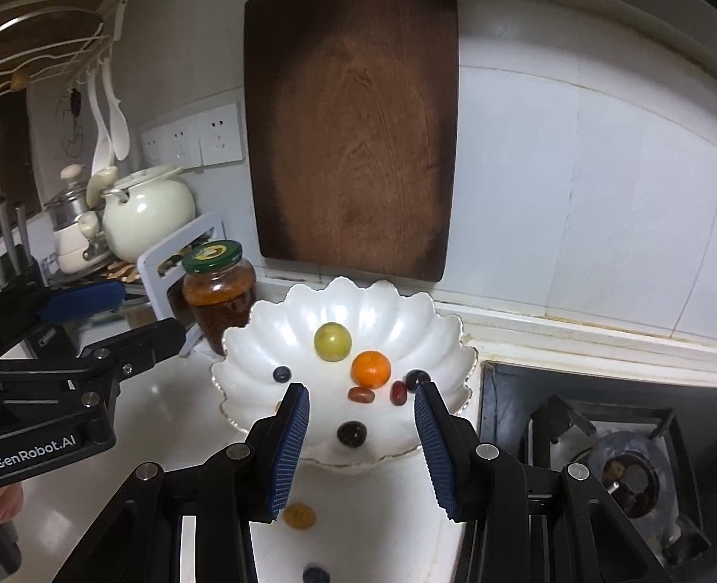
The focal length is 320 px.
Prompt: Along the viewing direction, how far away is point (518, 132)? Reply in plain English.
Response: 29.7 cm or so.

Prompt: From the camera, how far is point (388, 366)? Reply in plain English.
Response: Depth: 35.1 cm.

Prompt: What distance separates point (401, 345) from the camera? Reply in plain English.
Response: Point (401, 345) sits about 41.4 cm away.

Prompt: What's the range from the camera to point (486, 125)? Reply in plain English.
Response: Around 30.6 cm.

Prompt: Point (325, 104) is how far from the camera? Reply in plain English.
Response: 32.6 cm from the camera.

Prompt: How far does the camera sit from point (541, 415)? Reply in plain English.
Response: Depth: 26.6 cm.

